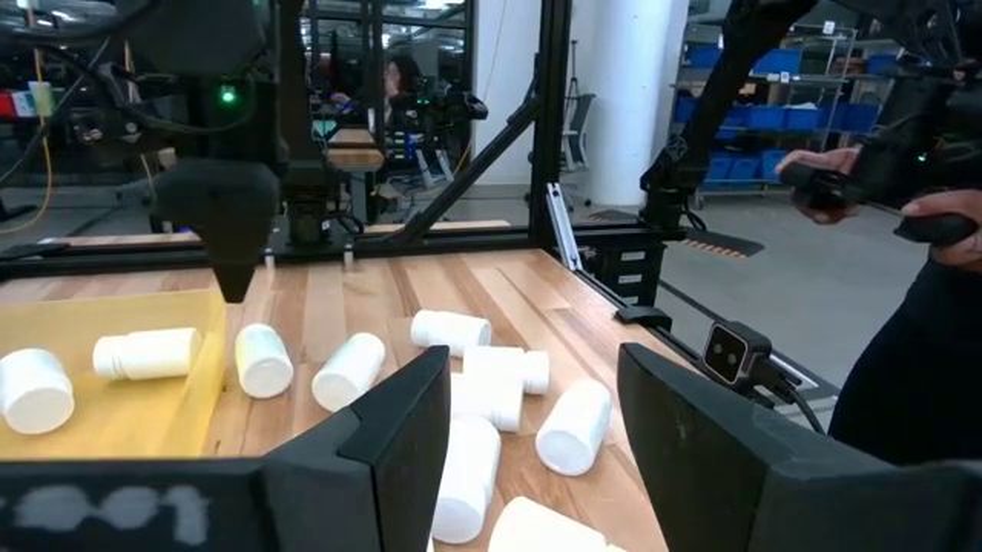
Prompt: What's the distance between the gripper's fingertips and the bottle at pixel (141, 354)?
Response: 41 cm away.

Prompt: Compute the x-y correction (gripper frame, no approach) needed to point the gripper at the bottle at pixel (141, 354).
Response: Move the gripper 30 cm left and 14 cm down.

